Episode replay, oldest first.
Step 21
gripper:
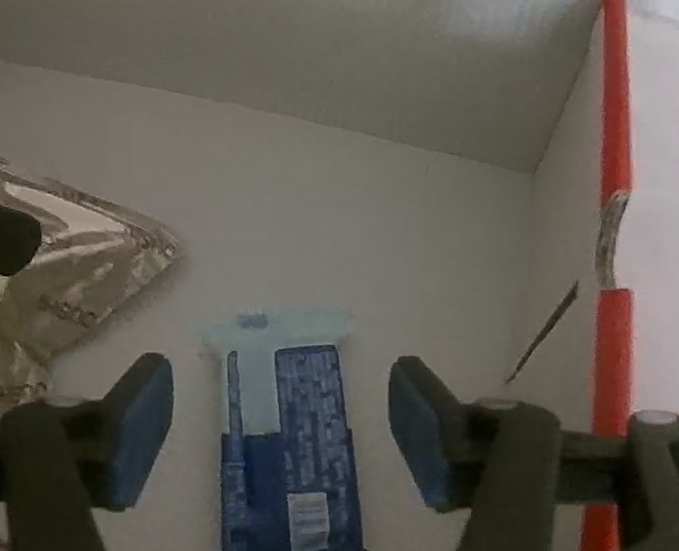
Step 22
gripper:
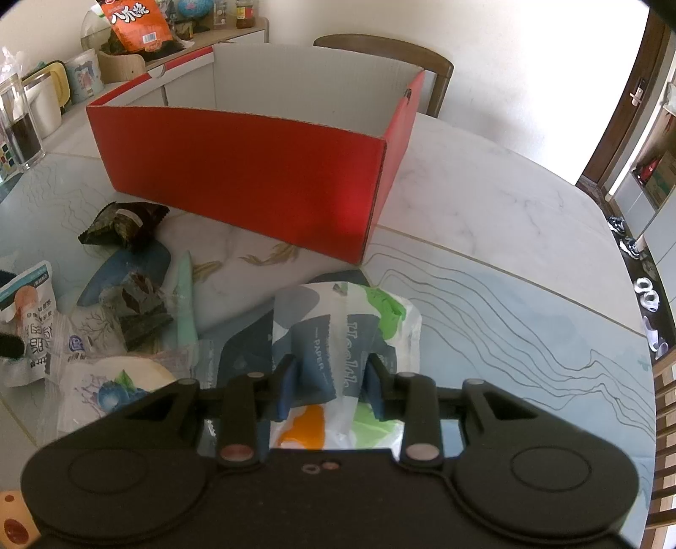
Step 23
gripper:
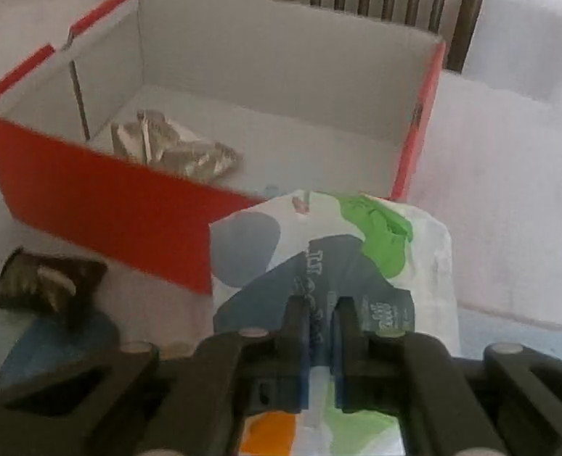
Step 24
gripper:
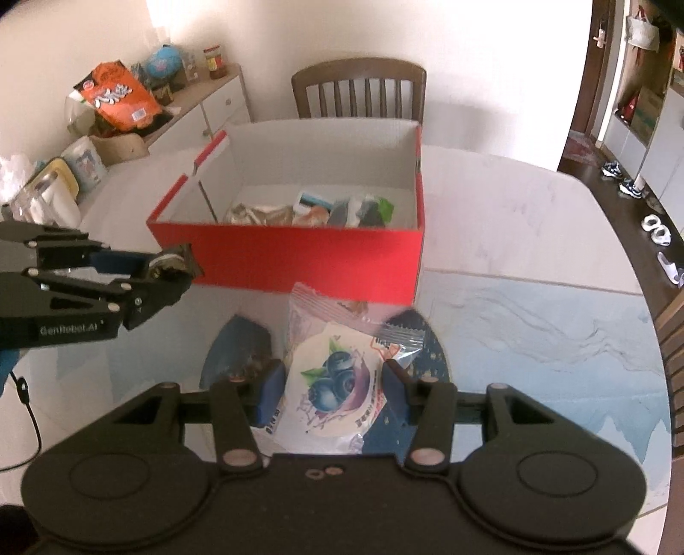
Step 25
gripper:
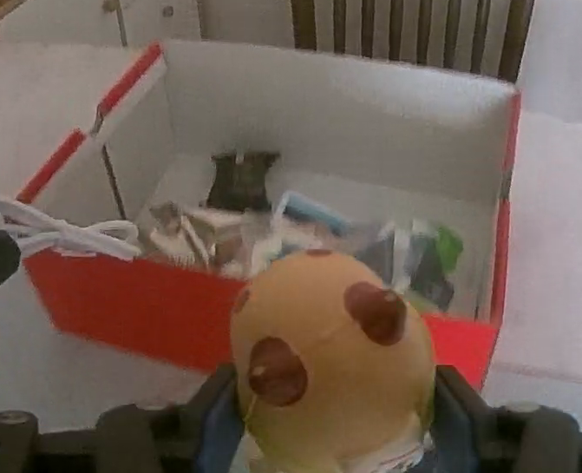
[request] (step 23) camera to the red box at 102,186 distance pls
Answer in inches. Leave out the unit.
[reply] 12.0
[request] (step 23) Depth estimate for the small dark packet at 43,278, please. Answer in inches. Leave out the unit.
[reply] 12.6
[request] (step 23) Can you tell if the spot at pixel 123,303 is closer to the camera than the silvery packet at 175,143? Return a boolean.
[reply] true
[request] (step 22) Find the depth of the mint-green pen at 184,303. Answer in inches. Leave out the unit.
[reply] 7.8
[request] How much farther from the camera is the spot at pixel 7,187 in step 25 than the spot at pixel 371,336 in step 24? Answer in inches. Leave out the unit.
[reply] 15.3
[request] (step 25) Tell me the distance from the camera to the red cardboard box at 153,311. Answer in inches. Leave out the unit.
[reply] 14.2
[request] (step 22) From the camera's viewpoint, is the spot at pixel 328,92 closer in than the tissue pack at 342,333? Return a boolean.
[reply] false
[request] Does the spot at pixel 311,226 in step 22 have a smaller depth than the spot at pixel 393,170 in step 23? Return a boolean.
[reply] true
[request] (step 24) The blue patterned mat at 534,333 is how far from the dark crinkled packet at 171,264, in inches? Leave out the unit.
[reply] 13.6
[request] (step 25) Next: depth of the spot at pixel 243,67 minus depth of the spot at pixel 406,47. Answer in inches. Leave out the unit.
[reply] -28.6
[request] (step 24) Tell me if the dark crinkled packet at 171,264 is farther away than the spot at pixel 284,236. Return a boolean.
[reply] false
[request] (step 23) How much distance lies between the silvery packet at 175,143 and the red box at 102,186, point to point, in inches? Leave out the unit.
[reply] 4.5
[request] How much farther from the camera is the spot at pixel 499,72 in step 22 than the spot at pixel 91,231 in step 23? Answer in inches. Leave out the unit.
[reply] 15.4
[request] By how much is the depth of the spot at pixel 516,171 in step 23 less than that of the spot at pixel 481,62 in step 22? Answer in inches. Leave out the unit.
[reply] 12.0
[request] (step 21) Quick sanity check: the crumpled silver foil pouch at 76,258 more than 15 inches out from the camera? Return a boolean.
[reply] false
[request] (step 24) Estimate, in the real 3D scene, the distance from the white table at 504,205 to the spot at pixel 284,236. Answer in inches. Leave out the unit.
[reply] 13.1
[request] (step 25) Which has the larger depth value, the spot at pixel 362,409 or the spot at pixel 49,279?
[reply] spot at pixel 49,279
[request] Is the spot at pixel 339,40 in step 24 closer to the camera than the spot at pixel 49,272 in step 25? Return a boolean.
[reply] false
